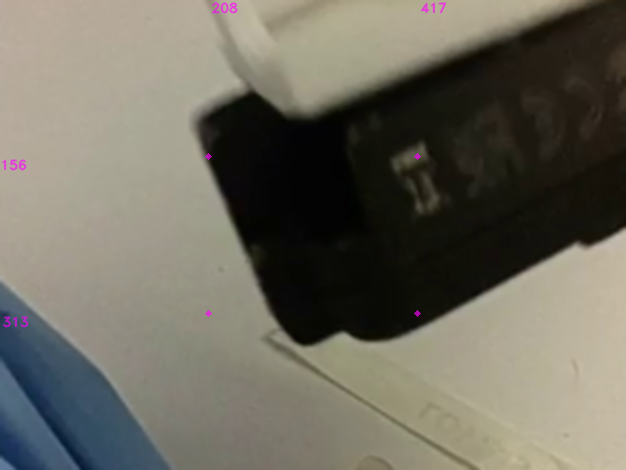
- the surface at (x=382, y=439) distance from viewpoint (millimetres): 279
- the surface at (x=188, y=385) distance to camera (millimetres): 301
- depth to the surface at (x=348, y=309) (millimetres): 62
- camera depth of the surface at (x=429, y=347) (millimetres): 311
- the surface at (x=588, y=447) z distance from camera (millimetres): 270
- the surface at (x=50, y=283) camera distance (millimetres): 349
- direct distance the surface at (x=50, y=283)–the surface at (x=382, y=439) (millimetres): 184
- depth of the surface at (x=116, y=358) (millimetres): 313
